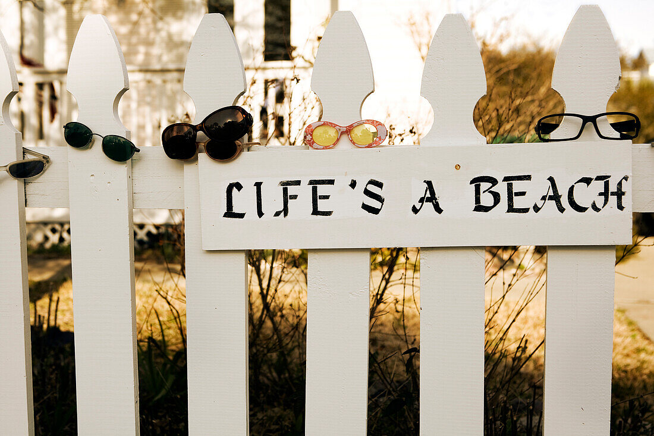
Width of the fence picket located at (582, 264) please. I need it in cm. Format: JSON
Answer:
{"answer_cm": 8.7}
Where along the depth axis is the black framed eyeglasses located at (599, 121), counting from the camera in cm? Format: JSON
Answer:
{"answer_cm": 94.1}
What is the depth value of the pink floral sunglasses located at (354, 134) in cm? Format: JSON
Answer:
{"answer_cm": 95.6}
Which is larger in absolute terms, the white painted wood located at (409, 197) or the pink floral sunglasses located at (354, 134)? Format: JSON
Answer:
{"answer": "white painted wood"}
